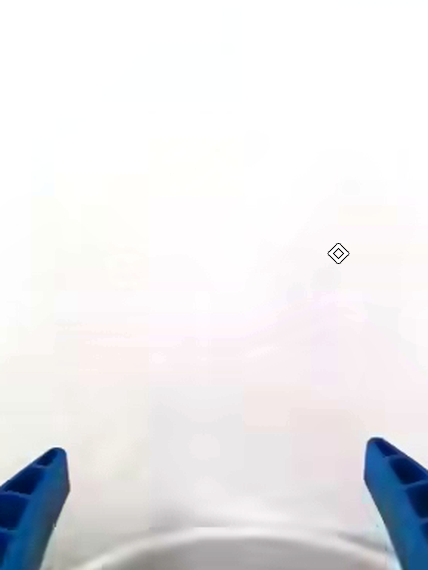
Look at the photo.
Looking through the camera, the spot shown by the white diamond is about 201 mm away.
